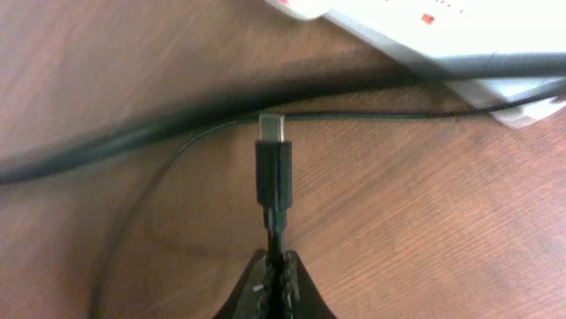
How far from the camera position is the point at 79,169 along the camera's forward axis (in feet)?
0.85

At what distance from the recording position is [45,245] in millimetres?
272

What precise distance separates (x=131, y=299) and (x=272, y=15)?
0.765 ft

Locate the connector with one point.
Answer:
(274, 168)

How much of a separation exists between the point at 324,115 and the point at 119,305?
0.707 ft

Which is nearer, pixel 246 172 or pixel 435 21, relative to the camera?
pixel 435 21

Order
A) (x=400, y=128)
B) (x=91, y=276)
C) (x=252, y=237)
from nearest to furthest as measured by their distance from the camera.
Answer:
(x=400, y=128) < (x=252, y=237) < (x=91, y=276)

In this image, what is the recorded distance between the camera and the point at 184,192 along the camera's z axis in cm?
20.7

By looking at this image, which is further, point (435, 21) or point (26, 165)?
point (26, 165)

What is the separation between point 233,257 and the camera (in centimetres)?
18.6

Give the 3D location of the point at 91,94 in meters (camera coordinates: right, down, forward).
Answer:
(-0.173, -0.059, 0.260)

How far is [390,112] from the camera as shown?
0.502ft

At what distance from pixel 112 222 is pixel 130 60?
5.38 inches

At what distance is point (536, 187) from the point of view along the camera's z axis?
12.6 cm

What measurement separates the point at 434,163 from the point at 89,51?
0.991 feet

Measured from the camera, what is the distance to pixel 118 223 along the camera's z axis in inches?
9.15

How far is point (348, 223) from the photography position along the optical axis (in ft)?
0.52

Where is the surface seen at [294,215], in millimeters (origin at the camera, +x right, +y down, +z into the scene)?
(8, 34, 171)

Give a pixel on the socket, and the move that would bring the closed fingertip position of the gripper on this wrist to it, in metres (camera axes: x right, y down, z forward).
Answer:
(443,26), offset (0.071, -0.092, 0.029)
